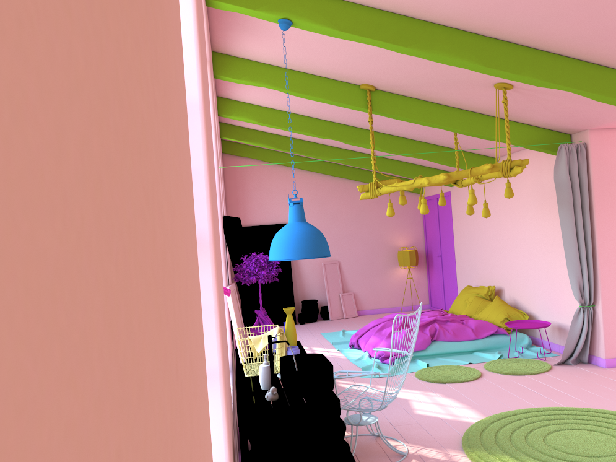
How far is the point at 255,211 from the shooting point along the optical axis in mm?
12180

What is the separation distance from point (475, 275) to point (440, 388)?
166 inches

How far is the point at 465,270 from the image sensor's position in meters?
10.6

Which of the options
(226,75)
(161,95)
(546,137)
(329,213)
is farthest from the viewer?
(329,213)

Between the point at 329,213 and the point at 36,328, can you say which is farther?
the point at 329,213

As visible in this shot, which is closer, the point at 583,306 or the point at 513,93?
the point at 513,93

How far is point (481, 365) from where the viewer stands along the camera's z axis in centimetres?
730

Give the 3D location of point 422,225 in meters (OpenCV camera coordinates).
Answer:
(2.65, -0.12, 12.70)

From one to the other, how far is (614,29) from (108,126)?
16.0 ft

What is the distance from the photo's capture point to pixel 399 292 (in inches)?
496

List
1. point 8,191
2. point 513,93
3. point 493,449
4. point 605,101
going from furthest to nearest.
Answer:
point 513,93, point 605,101, point 493,449, point 8,191

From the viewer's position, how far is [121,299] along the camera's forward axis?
0.35 meters

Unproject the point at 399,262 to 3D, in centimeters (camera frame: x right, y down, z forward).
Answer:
(206, 72, 1232)

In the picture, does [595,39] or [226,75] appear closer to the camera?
[595,39]

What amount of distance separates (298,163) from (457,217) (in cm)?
366

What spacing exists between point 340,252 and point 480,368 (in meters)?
5.65

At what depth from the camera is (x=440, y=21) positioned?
4.68m

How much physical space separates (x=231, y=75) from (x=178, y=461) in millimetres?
6305

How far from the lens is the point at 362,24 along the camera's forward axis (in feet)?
15.2

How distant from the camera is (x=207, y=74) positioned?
325 centimetres

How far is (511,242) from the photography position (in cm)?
877

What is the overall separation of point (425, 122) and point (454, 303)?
13.3 ft

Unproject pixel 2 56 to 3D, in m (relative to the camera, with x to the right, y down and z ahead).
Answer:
(-0.10, -0.06, 0.19)
